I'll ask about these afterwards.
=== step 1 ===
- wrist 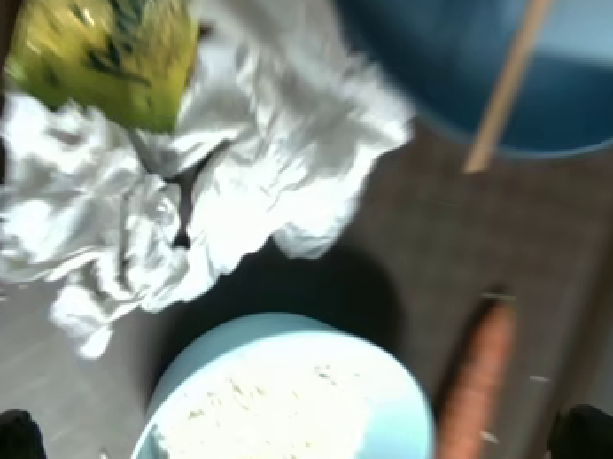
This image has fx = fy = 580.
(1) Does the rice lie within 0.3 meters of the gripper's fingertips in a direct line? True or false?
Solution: True.
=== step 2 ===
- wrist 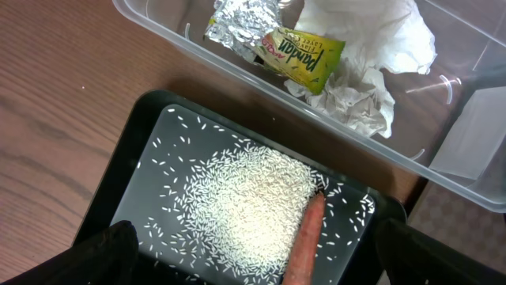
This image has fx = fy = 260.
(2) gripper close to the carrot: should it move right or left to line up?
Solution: Right.
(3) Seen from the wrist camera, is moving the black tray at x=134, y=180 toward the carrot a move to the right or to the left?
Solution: Right.
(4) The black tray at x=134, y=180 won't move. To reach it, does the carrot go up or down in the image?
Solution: Up.
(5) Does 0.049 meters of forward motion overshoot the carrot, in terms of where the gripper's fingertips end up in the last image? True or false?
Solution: False.
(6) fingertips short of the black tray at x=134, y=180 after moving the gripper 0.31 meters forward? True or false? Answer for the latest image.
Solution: False.
